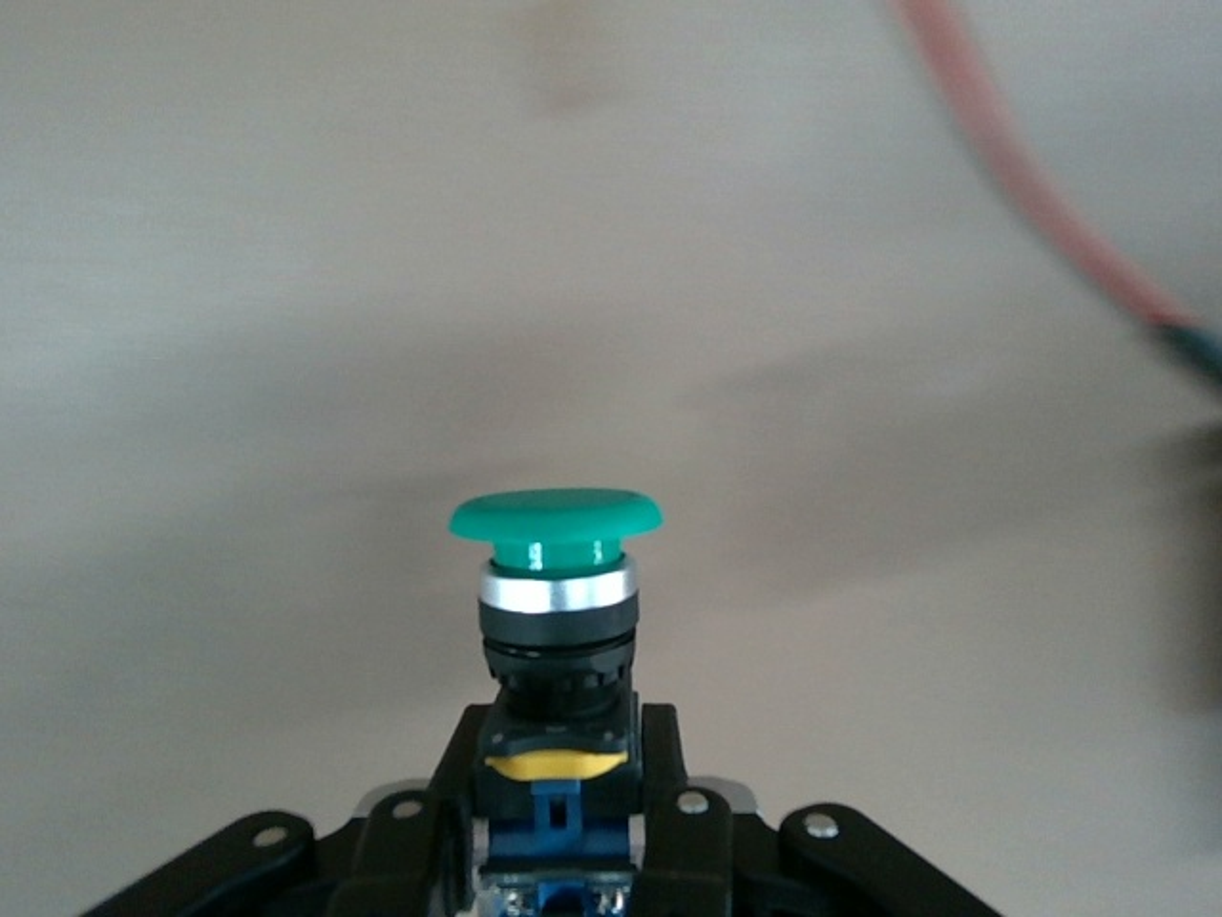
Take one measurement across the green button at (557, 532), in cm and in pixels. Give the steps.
Real size ≈ 3.3 cm
Edge pixels: (463, 537), (652, 529)
Size in the image = √((652 - 463)² + (537 - 529)²) = 189 px
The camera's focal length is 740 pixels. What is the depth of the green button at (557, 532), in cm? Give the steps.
Depth = focal length · real size / size in the image = 740 · 3.3 / 189 = 12.9 cm
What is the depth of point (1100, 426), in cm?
24.2
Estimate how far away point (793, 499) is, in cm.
24.7
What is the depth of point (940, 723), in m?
0.28
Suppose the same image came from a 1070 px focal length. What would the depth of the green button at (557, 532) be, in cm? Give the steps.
Depth = focal length · real size / size in the image = 1070 · 3.3 / 189 = 18.7 cm
